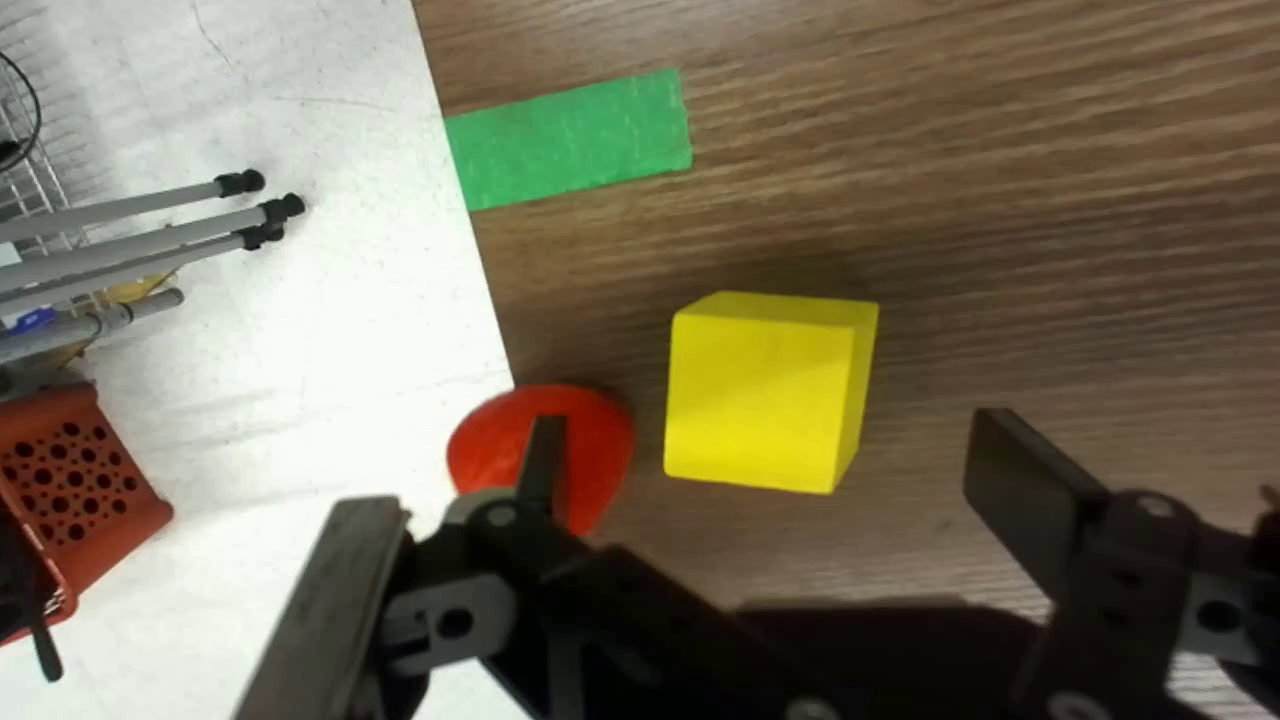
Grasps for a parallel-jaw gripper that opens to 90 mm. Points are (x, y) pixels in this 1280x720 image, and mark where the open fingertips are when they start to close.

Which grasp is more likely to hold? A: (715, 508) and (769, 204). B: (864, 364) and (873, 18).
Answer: A

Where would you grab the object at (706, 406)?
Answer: [[636, 359], [884, 378]]

